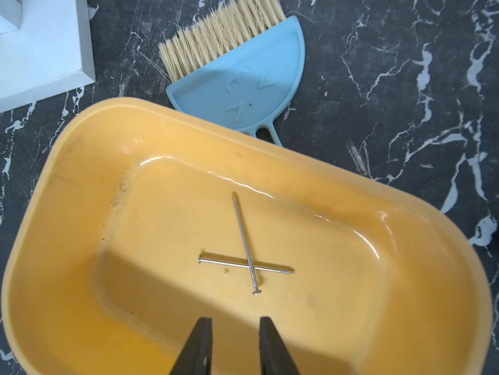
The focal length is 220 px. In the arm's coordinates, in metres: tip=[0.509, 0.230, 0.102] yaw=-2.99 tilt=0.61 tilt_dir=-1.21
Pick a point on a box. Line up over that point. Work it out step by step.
Box: pixel (40, 212)
Going straight down, the gripper lands at: (251, 284)
Gap right in the image ≈ -0.131 m
Gap up in the image ≈ 0.048 m
Image right, in the arm's axes = (cos(yaw), sin(yaw)) = (cos(-2.99), sin(-2.99)) = (-0.989, -0.151)
Image up, in the arm's axes = (-sin(yaw), cos(yaw)) = (0.151, -0.989)
Move = gap right × image right + gap up × image up = -0.131 × (-0.989, -0.151) + 0.048 × (0.151, -0.989) = (0.137, -0.028) m
New position = tip + move = (0.509, 0.230) + (0.137, -0.028) = (0.646, 0.202) m
Distance to move = √(0.137² + (-0.028)²) = 0.140 m
Lined up before moving (within 0.02 m)? 0.140 ≥ 0.02, so no
